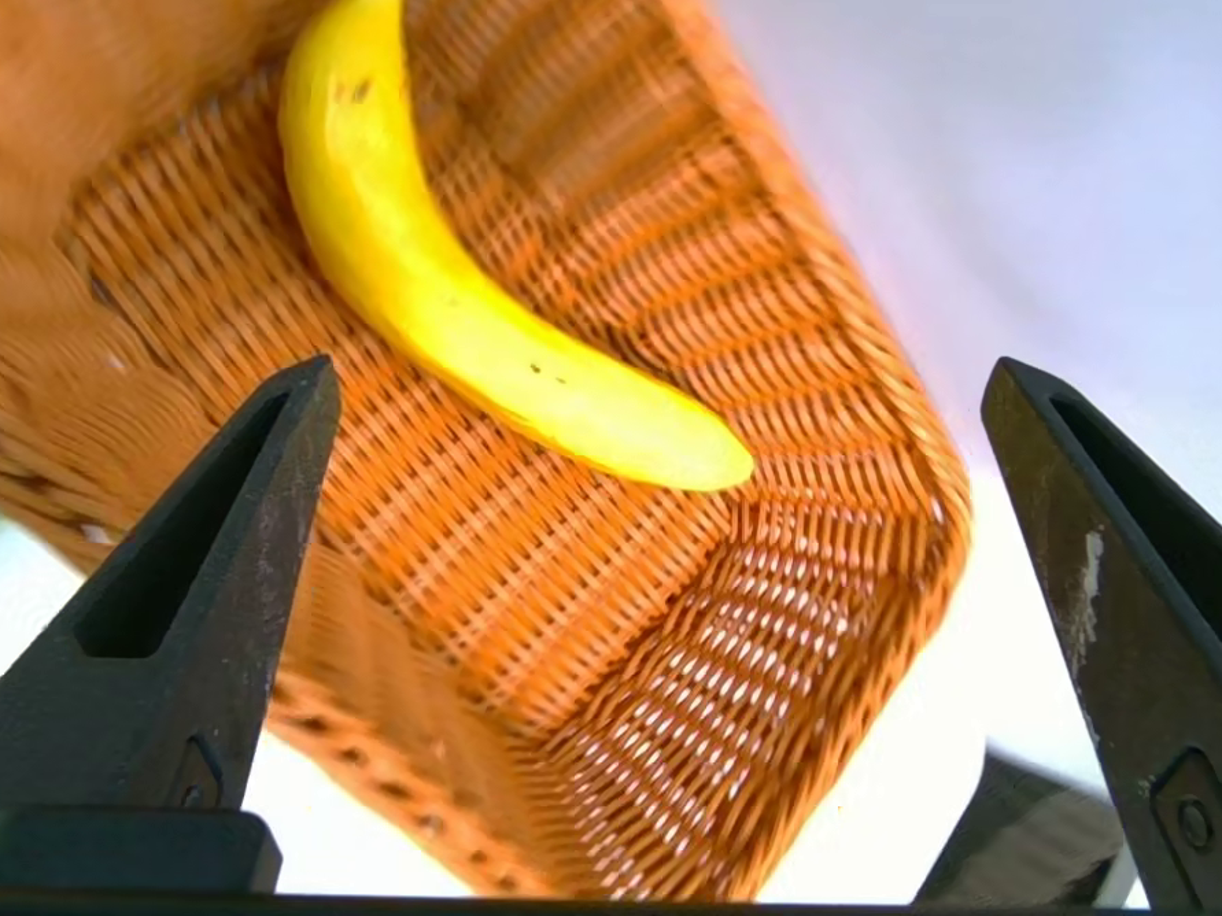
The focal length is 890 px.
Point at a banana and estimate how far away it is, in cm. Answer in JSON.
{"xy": [578, 399], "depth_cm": 26.5}
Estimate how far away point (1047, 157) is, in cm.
31.1
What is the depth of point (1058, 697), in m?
0.40
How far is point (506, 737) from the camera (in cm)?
29.2
